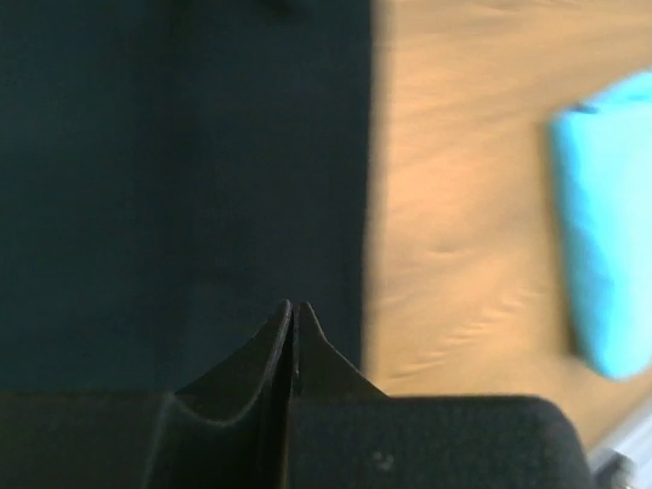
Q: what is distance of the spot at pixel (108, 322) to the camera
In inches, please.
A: About 8.0 in
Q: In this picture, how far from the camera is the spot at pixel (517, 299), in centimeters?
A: About 36.5 cm
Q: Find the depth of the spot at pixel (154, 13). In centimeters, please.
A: About 20.8 cm
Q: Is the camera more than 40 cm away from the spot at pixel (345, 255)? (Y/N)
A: N
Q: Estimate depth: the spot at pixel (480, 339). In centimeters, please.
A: About 34.7 cm
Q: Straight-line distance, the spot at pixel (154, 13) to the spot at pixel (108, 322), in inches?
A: About 5.4 in
